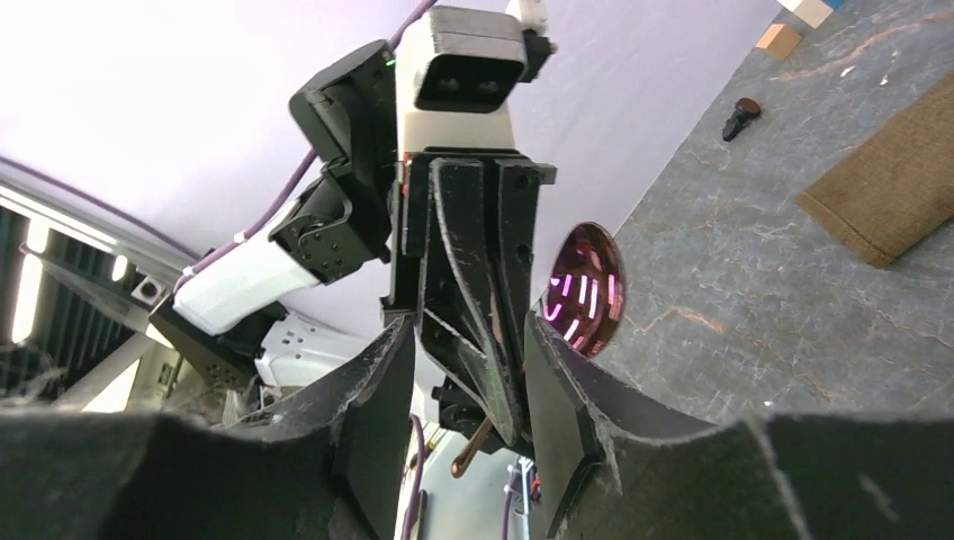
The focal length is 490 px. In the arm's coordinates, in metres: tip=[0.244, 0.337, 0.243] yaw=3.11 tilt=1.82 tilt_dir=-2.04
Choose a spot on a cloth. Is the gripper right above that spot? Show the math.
Cloth: pixel (879, 201)
Going straight down, the gripper lands: below the picture
Error right in the picture ≈ 0.126 m
Error up in the picture ≈ 0.147 m
Picture right, in the arm's axes = (cos(yaw), sin(yaw)) = (cos(3.11), sin(3.11)) = (-1.000, 0.032)
Picture up, in the arm's axes = (-sin(yaw), cos(yaw)) = (-0.032, -1.000)
Move = error right × picture right + error up × picture up = 0.126 × (-1.000, 0.032) + 0.147 × (-0.032, -1.000) = (-0.131, -0.143) m
Target = tip + move = (0.244, 0.337) + (-0.131, -0.143) = (0.113, 0.194) m
Distance to move = √((-0.131)² + (-0.143)²) = 0.194 m
Lined up (within 0.02 m)? 0.194 ≥ 0.02, so no
